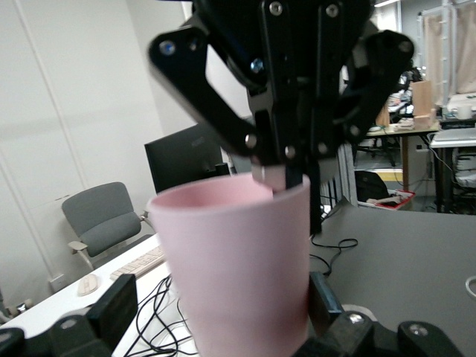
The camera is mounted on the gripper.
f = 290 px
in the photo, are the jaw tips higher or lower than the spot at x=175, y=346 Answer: Higher
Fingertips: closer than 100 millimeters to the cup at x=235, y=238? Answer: Yes
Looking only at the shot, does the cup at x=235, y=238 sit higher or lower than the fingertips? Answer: Higher
